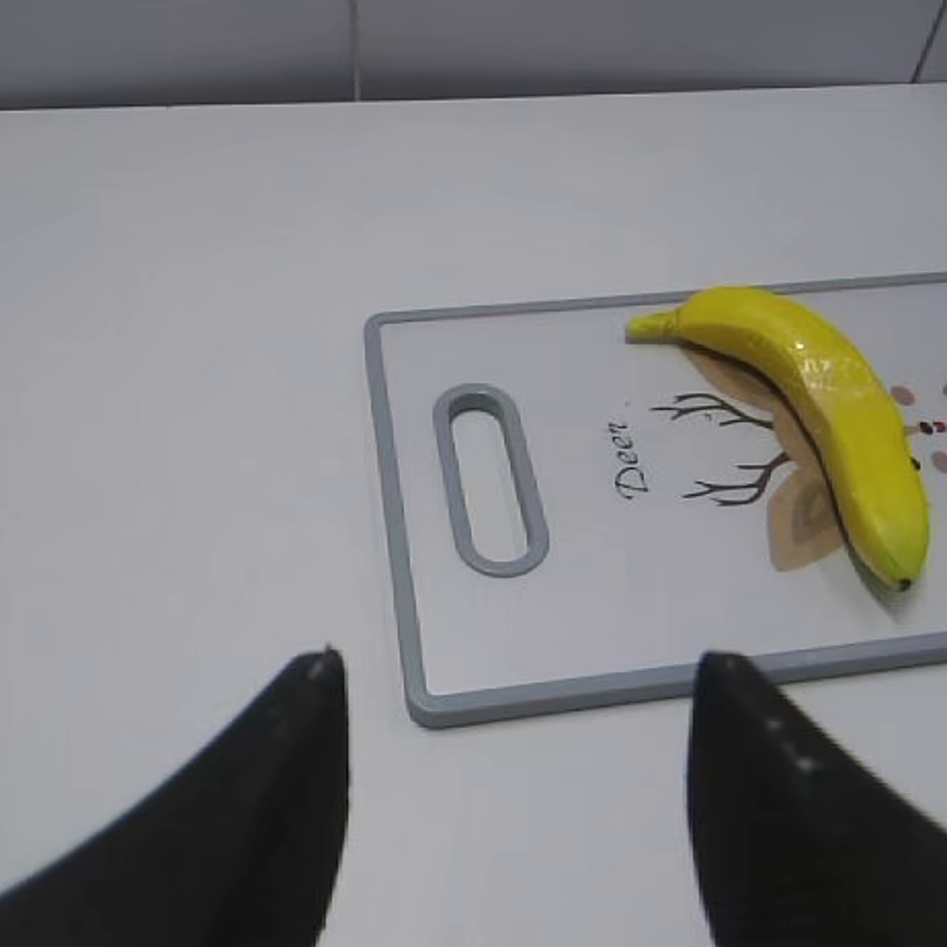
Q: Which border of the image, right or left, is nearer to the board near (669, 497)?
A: right
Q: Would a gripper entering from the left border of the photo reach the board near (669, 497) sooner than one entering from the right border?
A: no
